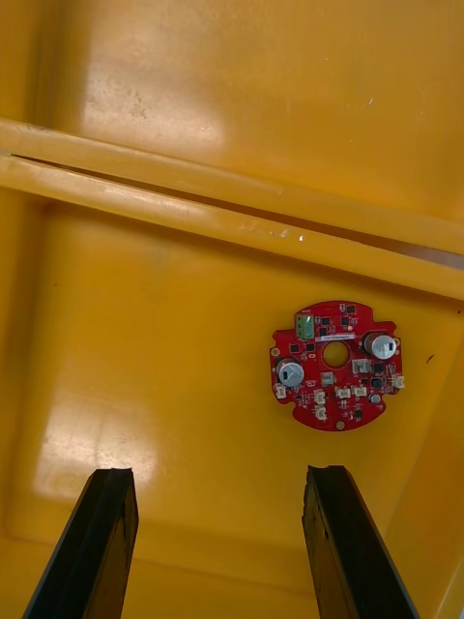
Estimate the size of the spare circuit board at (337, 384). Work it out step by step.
Real span: about 9.1 cm
Endpoints: (331, 300), (341, 431)
Apparent span = sqrt((341 - 331)^2 + (431 - 300)^2) = 131 px
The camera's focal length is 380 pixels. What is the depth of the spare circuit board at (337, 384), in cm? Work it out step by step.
Distance = focal length * real span / apparent span = 380 * 9.1 / 131 = 26.4 cm
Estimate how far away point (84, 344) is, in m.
0.269
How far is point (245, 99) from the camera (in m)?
0.236
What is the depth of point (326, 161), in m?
0.244
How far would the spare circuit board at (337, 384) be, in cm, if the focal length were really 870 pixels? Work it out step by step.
Distance = focal length * real span / apparent span = 870 * 9.1 / 131 = 60.4 cm
